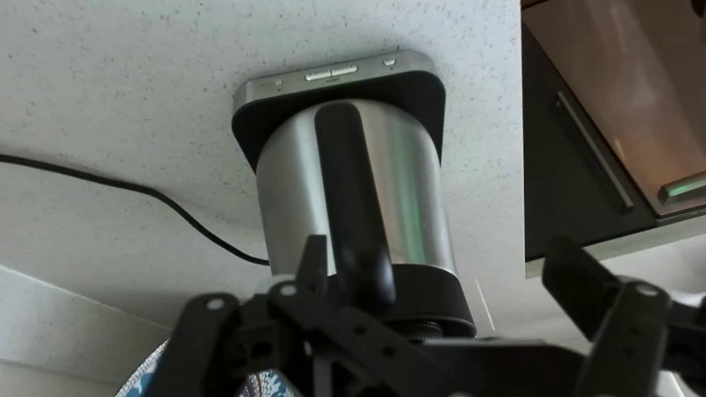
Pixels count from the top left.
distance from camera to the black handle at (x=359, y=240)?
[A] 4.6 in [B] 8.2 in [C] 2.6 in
[B]
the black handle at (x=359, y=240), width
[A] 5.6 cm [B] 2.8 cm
[B]
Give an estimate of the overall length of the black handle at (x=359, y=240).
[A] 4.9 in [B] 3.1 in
[A]
